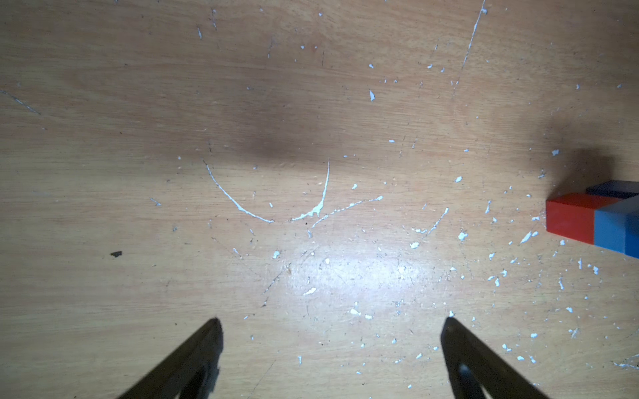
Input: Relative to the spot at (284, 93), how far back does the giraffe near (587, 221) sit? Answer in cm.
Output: Approximately 2.6 cm
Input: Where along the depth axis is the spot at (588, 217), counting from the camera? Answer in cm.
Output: Approximately 20.1 cm
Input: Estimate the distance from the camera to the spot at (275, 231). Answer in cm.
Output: Approximately 19.5 cm
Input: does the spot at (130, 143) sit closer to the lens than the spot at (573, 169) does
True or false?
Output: True
